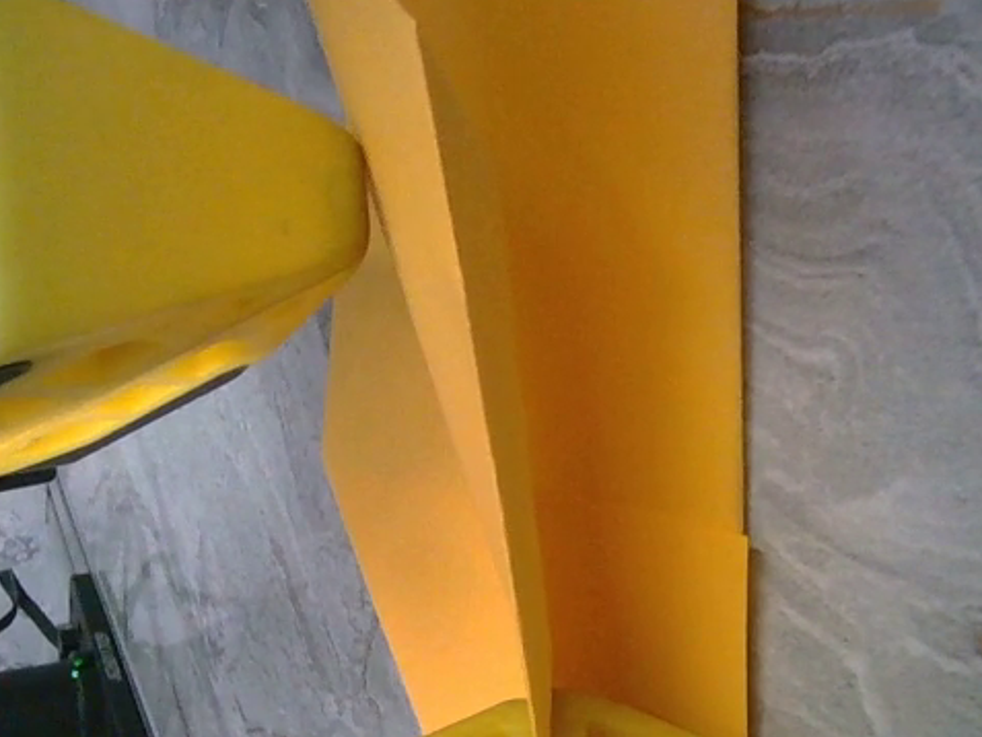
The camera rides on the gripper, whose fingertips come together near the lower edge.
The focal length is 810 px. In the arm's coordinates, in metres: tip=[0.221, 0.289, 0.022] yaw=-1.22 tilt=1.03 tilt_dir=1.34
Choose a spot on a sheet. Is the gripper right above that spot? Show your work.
Sheet: at (600, 348)
Spot straight below the gripper: (608, 720)
Gap right in the picture ≈ 0.009 m
Gap up in the picture ≈ 0.045 m
Picture right, in the arm's axes = (cos(yaw), sin(yaw)) = (cos(-1.22), sin(-1.22)) = (0.344, -0.939)
Picture up, in the arm's axes = (-sin(yaw), cos(yaw)) = (0.939, 0.344)
Move = gap right × picture right + gap up × picture up = 0.009 × (0.344, -0.939) + 0.045 × (0.939, 0.344) = (0.045, 0.007) m
New position = tip + move = (0.221, 0.289) + (0.045, 0.007) = (0.266, 0.296) m
Length of the move = √(0.045² + 0.007²) = 0.046 m
Lined up (within 0.02 m)? 0.046 ≥ 0.02, so no
